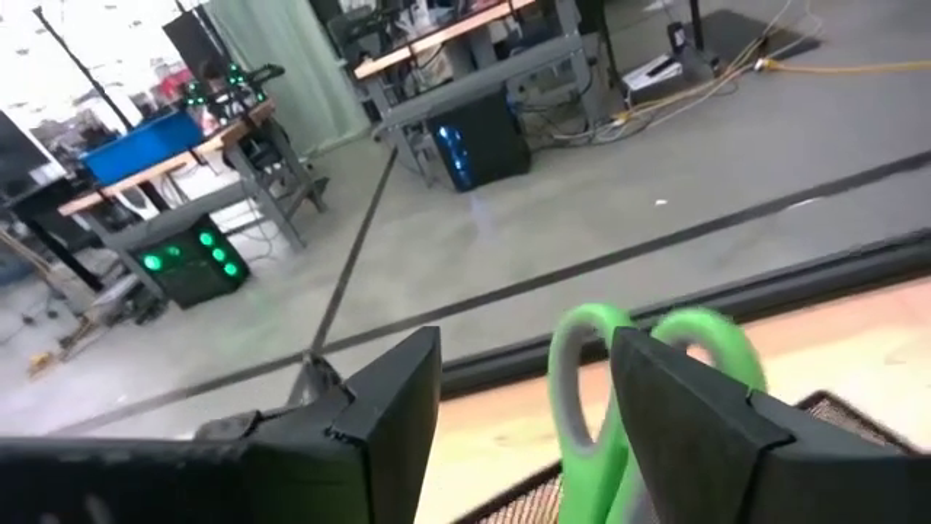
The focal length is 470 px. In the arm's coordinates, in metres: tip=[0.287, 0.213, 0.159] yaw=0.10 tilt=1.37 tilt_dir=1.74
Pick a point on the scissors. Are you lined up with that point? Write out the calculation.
Scissors: at (602, 481)
Going straight down, the gripper lands at: (570, 501)
Error right in the image ~ 0.011 m
Error up in the image ~ -0.001 m
Image right, in the arm's axes = (cos(yaw), sin(yaw)) = (cos(0.10), sin(0.10)) = (0.995, 0.100)
Image up, in the arm's axes = (-sin(yaw), cos(yaw)) = (-0.100, 0.995)
Move = error right * image right + error up * image up = 0.011 * (0.995, 0.100) + (-0.001) * (-0.100, 0.995) = (0.011, 0.000) m
Goal = tip + move = (0.287, 0.213) + (0.011, 0.000) = (0.298, 0.213) m
Distance to move = sqrt(0.011**2 + 0.000**2) = 0.011 m
Lined up (within 0.02 m)? 0.011 < 0.02, so yes
